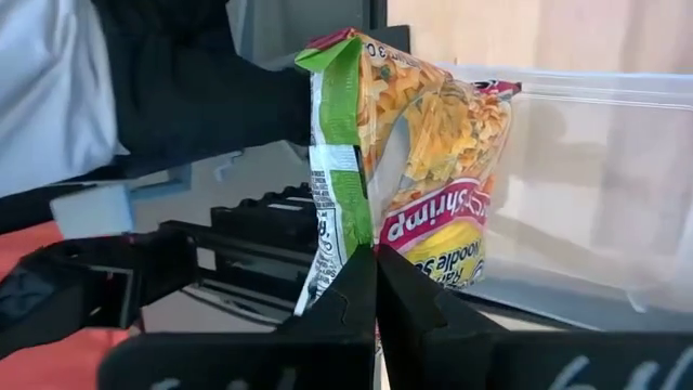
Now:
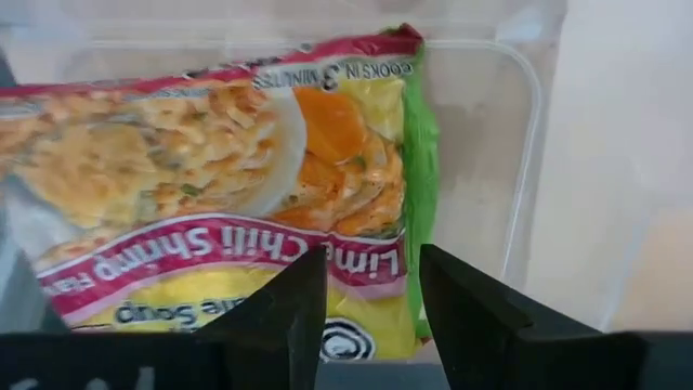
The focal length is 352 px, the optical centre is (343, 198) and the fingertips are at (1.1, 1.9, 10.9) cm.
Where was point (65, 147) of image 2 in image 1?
[436, 102]
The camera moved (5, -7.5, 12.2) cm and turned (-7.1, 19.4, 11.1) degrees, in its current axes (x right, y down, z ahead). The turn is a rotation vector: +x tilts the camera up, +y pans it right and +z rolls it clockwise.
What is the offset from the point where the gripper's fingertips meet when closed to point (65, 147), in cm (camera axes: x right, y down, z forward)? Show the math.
Same point in image 1: (436, 102)
Lens distortion: small
Corrected for the turn = (436, 102) rotated by (7.1, -19.4, -11.1) degrees = (292, 51)
Disparity in x = 292 - 65 = 227 px
Pixels from centre = 292 - 343 = -51 px
Depth = (focal length * move right - pixels from centre * move ahead) / disparity = (352 * 5 - (-51) * 12.2) / 227 = (1760 - (-622.2)) / 227 = 2382.2 / 227 = 10.5 cm
Right of the camera = (x - centre x) * depth / focal length = (65 - 343) * 10.5 / 352 = -8.3 cm
Down from the camera = (y - centre y) * depth / focal length = (147 - 198) * 10.5 / 352 = -1.5 cm
Offset = (right, down, depth) - fingertips = (-8.3, -1.5, 10.5) - (1.1, 1.9, 10.9) = (-9.4, -3.4, -0.4) cm
If I closed now, would that point be between the fingertips? no
